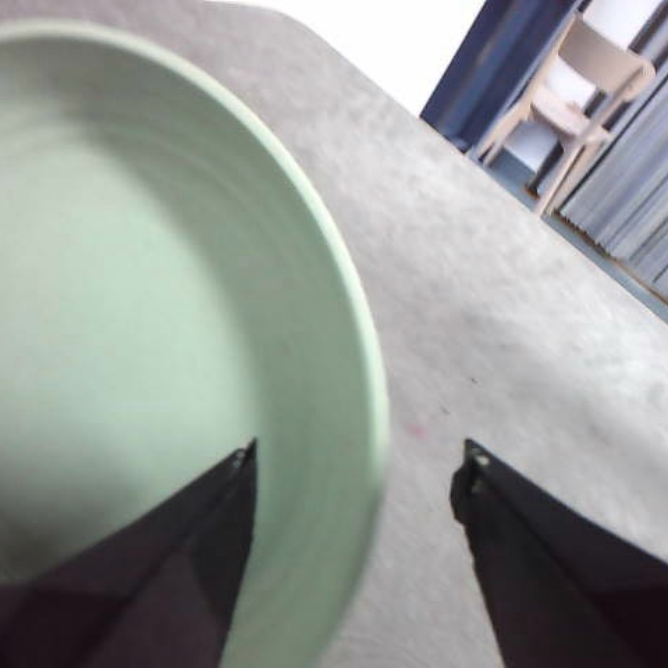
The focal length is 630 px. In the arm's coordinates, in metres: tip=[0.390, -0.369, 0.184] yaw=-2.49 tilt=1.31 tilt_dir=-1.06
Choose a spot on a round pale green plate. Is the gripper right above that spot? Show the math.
Round pale green plate: at (114, 320)
Where the gripper would land: (293, 554)
Offset right in the image ~ -0.062 m
Offset up in the image ~ 0.067 m
Image right, in the arm's axes = (cos(yaw), sin(yaw)) = (cos(-2.49), sin(-2.49)) = (-0.795, -0.606)
Image up, in the arm's axes = (-sin(yaw), cos(yaw)) = (0.606, -0.795)
Move = offset right * image right + offset up * image up = -0.062 * (-0.795, -0.606) + 0.067 * (0.606, -0.795) = (0.090, -0.016) m
New position = tip + move = (0.390, -0.369) + (0.090, -0.016) = (0.480, -0.385) m
Length of the move = sqrt(0.090**2 + (-0.016)**2) = 0.091 m
Lined up (within 0.02 m)? 0.091 >= 0.02, so no
